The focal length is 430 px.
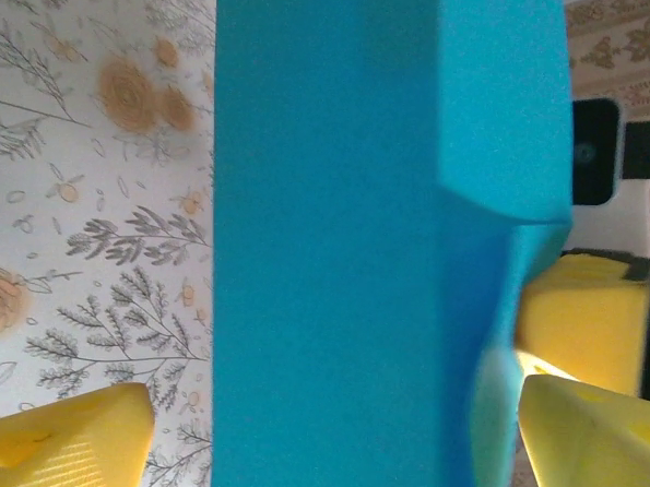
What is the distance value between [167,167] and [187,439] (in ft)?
0.58

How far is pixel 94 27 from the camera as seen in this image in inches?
9.52

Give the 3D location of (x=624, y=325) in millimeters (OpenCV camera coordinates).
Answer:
(74, 20, 104)

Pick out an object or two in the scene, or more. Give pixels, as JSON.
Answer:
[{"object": "paper", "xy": [345, 254]}]

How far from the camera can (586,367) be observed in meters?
0.10

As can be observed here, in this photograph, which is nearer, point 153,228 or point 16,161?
point 16,161

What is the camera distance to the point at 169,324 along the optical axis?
26.7cm

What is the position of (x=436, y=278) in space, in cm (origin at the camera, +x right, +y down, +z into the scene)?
(1.9, 0.6, 7.2)

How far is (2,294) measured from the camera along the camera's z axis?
0.18m

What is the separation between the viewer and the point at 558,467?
7.7 cm

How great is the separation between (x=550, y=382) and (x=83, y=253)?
21.8 cm

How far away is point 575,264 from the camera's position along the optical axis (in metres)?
0.13

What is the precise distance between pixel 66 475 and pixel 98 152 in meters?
0.21

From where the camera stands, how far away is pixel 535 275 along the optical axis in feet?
0.38

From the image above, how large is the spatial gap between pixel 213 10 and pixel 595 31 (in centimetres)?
57.3

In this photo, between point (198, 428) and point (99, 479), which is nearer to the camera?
point (99, 479)

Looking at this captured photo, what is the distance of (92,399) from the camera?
0.08 meters

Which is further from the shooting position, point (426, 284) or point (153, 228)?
point (153, 228)
